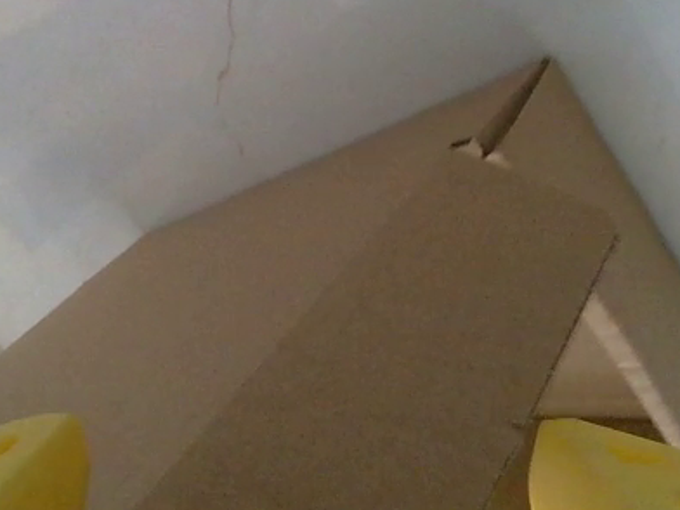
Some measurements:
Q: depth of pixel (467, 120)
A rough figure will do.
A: Close to 19 cm.
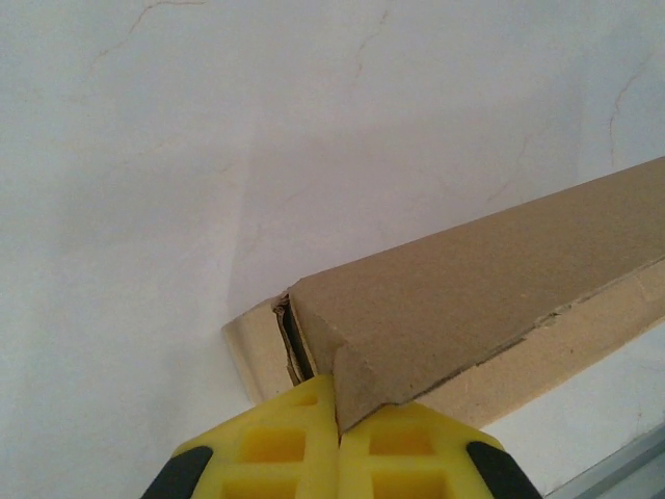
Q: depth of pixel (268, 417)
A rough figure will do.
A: Close to 7 cm.
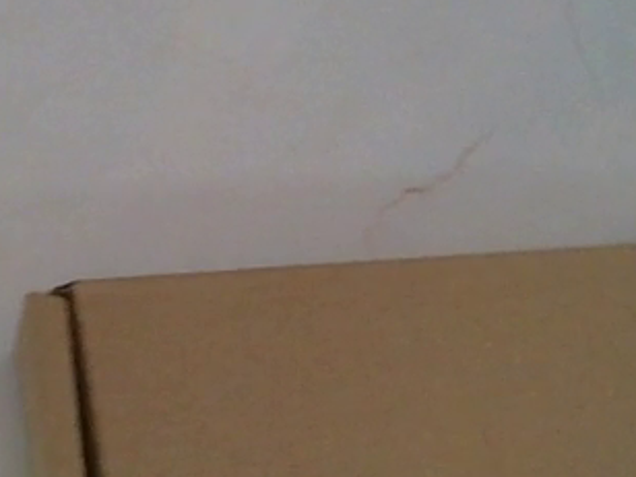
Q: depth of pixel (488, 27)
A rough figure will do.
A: Close to 33 cm.
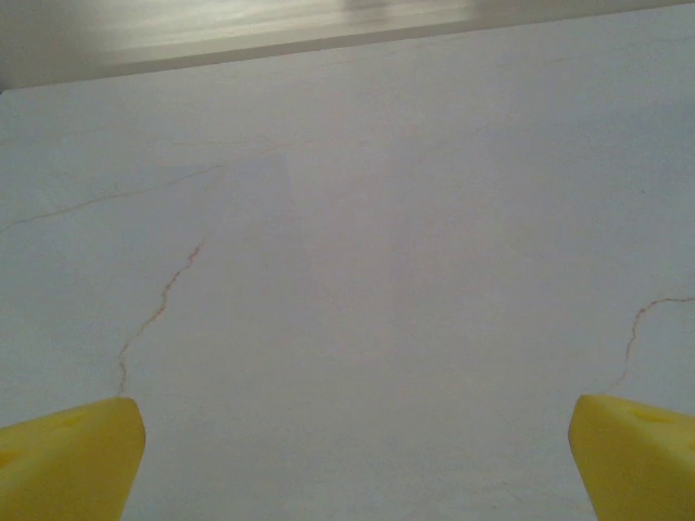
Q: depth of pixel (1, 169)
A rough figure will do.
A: Close to 29 cm.
